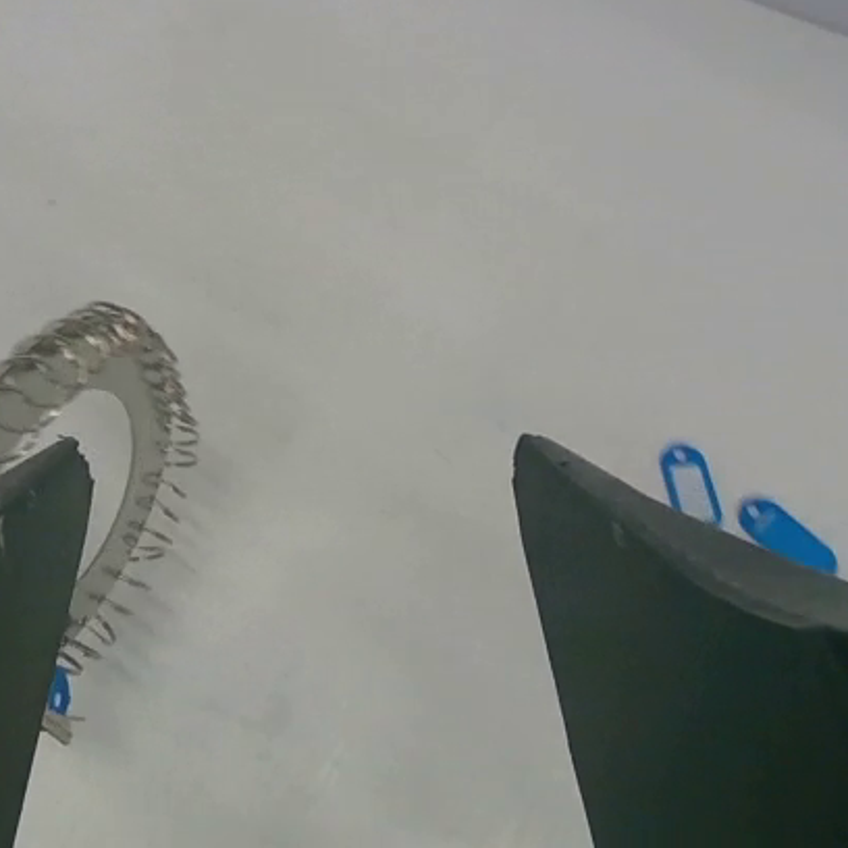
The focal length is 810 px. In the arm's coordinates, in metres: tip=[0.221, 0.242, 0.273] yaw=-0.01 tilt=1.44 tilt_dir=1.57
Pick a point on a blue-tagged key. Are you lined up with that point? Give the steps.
Blue-tagged key: at (765, 520)
Where the gripper would land if lowered vertically: (340, 696)
Error right in the picture ≈ 0.210 m
Error up in the picture ≈ 0.078 m
Picture right, in the arm's axes = (cos(yaw), sin(yaw)) = (cos(-0.01), sin(-0.01)) = (1.000, -0.010)
Picture up, in the arm's axes = (-sin(yaw), cos(yaw)) = (0.010, 1.000)
Move = error right × picture right + error up × picture up = 0.210 × (1.000, -0.010) + 0.078 × (0.010, 1.000) = (0.211, 0.076) m
New position = tip + move = (0.221, 0.242) + (0.211, 0.076) = (0.432, 0.318) m
Distance to move = √(0.211² + 0.076²) = 0.224 m
Lined up (within 0.02 m)? 0.224 ≥ 0.02, so no
